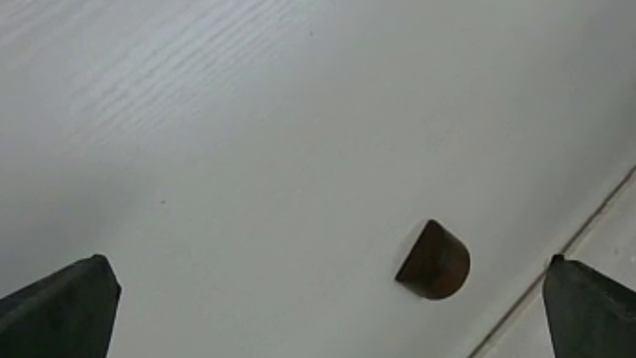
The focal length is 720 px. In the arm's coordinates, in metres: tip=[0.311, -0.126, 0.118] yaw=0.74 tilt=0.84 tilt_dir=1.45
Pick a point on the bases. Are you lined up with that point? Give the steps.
Bases: at (434, 261)
Spot straight below the gripper: (105, 148)
Gap right in the image ≈ 0.153 m
Gap up in the image ≈ -0.091 m
Image right, in the arm's axes = (cos(yaw), sin(yaw)) = (cos(0.74), sin(0.74)) = (0.738, 0.674)
Image up, in the arm's axes = (-sin(yaw), cos(yaw)) = (-0.674, 0.738)
Move = gap right × image right + gap up × image up = 0.153 × (0.738, 0.674) + (-0.091) × (-0.674, 0.738) = (0.174, 0.036) m
Target = tip + move = (0.311, -0.126) + (0.174, 0.036) = (0.485, -0.090) m
Distance to move = √(0.174² + 0.036²) = 0.178 m
Lined up (within 0.02 m)? 0.178 ≥ 0.02, so no
